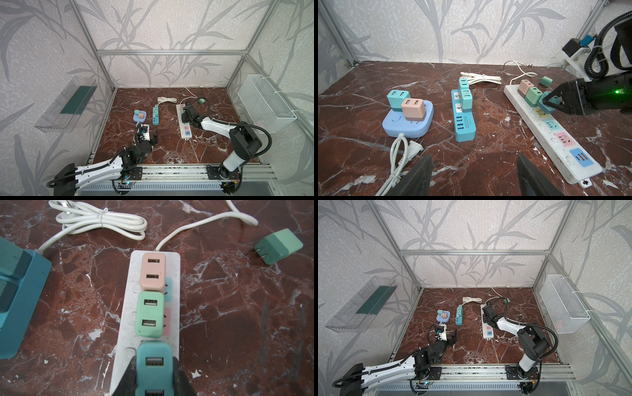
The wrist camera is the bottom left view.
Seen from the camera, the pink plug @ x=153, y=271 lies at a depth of 11.4 cm.
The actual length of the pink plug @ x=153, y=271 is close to 4.2 cm.
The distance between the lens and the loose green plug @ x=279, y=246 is 17.5 cm.
